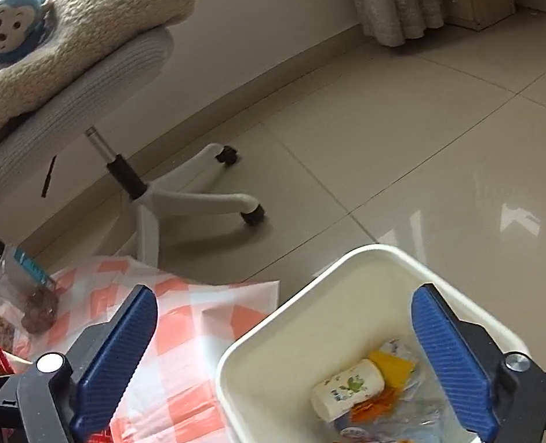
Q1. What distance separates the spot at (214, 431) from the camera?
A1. 0.286 m

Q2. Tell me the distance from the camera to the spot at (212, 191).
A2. 1.033 m

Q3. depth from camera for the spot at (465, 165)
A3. 0.702 m

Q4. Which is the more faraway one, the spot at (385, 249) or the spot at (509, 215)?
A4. the spot at (509, 215)

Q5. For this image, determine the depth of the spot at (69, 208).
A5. 1.292 m

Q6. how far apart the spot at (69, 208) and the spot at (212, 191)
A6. 0.703 m

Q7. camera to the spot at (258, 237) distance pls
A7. 0.827 m

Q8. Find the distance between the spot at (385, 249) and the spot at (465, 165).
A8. 0.505 m

